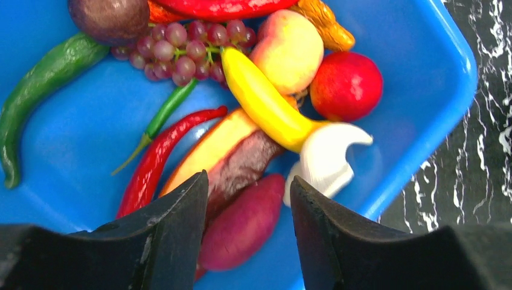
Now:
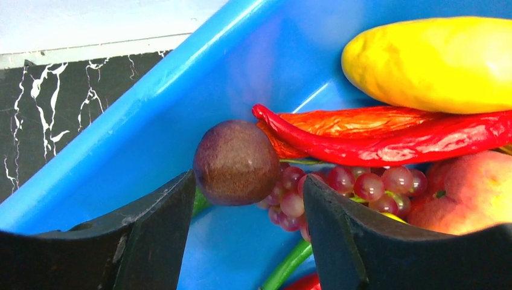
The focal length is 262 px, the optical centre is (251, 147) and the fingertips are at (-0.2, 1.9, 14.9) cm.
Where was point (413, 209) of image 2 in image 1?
[251, 53]
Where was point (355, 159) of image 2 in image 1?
[206, 11]
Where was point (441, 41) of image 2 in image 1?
out of view
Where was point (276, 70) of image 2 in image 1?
out of view
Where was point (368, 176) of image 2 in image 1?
[216, 26]
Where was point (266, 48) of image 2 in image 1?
out of view
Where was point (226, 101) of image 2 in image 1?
out of view
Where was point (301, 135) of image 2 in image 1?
out of view
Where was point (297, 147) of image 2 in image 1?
[164, 2]
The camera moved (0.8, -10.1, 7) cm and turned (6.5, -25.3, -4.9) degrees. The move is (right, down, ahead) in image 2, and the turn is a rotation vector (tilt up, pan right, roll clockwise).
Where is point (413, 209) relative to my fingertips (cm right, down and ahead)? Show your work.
In image 1: (251, 53)
Lens distortion: small
Without the rotation = (251, 53) rotated by (-6.5, 25.3, 4.9) degrees = (380, 83)
Shift in y = 83 - 209 = -126 px
Pixels from centre = 83 - 147 = -64 px
Depth = (focal length × move down - pixels from centre × move ahead) / shift = (262 × (-10.1) - (-64) × 7) / (-126) = (-2646.2 - (-448)) / (-126) = -2198.2 / (-126) = 17.4 cm
Right of the camera ≈ 10.9 cm
Down from the camera ≈ 4.2 cm
From the fingertips = (right, down, depth) - fingertips = (10.9, 4.2, 17.4) - (-0.2, 1.9, 14.9) = (11.1, 2.3, 2.5) cm
Between the fingers? no
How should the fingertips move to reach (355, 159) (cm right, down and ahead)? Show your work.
In image 1: (206, 11)
Lens distortion: small
Without the rotation = (206, 11) rotated by (-6.5, 25.3, 4.9) degrees = (334, 45)
Shift in y = 45 - 159 = -114 px
Pixels from centre = 45 - 147 = -102 px
Depth = (focal length × move down - pixels from centre × move ahead) / shift = (262 × (-10.1) - (-102) × 7) / (-114) = (-2646.2 - (-714)) / (-114) = -1932.2 / (-114) = 16.9 cm
Right of the camera = (x - centre x) × depth / focal length = (355 - 251) × 16.9 / 262 = 6.7 cm
Down from the camera = (y - centre y) × depth / focal length = (159 - 147) × 16.9 / 262 = 0.8 cm
From the fingertips = (right, down, depth) - fingertips = (6.7, 0.8, 16.9) - (-0.2, 1.9, 14.9) = (6.9, -1.1, 2.0) cm
Between the fingers? no
